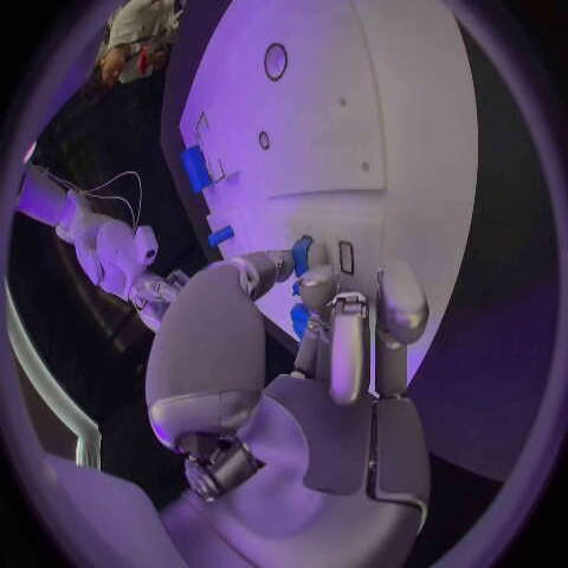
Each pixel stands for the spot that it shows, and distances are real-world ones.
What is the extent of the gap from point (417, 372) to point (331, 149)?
0.618 ft

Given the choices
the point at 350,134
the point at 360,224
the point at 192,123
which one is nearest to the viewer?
the point at 350,134

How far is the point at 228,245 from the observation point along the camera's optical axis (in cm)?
28.9

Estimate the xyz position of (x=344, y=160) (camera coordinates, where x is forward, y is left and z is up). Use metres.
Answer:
(0.081, -0.035, 0.059)

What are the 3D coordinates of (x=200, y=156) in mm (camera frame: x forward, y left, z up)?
(196, 133, 156)

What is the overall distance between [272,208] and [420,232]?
131 millimetres

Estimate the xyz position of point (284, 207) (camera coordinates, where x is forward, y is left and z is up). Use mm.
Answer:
(143, 2, 57)

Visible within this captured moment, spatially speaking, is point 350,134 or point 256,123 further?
point 256,123

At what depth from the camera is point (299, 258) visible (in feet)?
0.426

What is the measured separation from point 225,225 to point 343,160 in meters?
0.228

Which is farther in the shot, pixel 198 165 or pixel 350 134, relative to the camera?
pixel 198 165

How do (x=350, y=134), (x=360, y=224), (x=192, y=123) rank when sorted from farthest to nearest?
(x=192, y=123), (x=360, y=224), (x=350, y=134)

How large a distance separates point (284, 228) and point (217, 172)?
10.3 cm

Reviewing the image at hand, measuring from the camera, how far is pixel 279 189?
131mm

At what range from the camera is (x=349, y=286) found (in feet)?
0.426

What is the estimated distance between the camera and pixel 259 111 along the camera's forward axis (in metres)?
0.099

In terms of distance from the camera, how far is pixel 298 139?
93mm

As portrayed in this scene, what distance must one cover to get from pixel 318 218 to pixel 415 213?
70 mm

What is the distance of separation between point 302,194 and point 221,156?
0.104 metres

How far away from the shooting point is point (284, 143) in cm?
10.2

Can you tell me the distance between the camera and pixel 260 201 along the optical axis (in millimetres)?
164

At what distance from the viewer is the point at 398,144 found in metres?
0.060
